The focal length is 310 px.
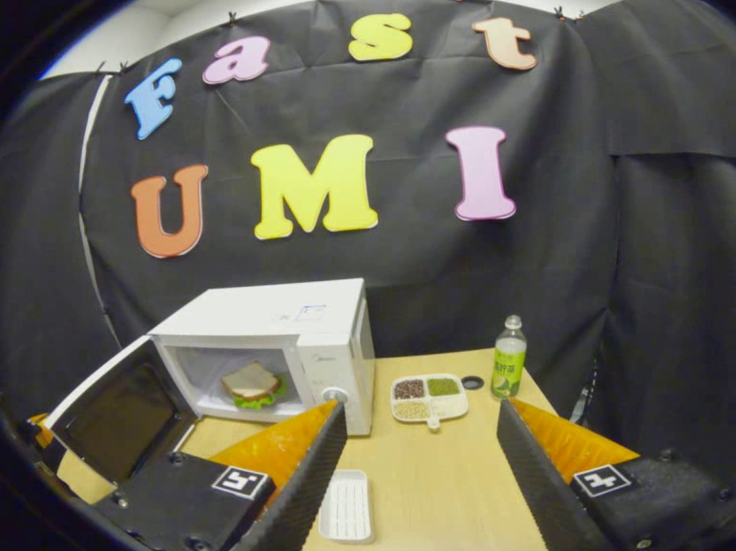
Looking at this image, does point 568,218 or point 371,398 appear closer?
point 371,398

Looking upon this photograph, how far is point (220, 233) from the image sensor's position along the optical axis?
32.77 inches

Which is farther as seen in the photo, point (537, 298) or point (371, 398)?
point (537, 298)

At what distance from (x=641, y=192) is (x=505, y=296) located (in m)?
0.546

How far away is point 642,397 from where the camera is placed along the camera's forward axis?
54.5 cm

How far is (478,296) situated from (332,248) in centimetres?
44.3

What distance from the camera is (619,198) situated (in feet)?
2.122

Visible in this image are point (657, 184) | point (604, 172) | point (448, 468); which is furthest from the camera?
point (604, 172)

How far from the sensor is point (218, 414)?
0.553 m

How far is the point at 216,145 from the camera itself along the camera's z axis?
753mm

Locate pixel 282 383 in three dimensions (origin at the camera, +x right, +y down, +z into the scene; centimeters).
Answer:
(-19.3, 26.2, 61.0)

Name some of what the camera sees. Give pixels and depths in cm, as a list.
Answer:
- green bottle (508, 358): 49.5 cm
- small white tray (348, 506): 32.1 cm
- sandwich (252, 384): 57.7 cm
- white microwave oven (292, 336): 45.7 cm

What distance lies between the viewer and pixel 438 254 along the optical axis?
81.4 centimetres

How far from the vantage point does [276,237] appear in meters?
0.851

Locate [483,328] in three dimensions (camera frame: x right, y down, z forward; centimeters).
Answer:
(34.1, 17.9, 85.4)

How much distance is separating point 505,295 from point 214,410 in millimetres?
835

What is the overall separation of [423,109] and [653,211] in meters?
0.707

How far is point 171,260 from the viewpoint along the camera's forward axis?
85.9cm
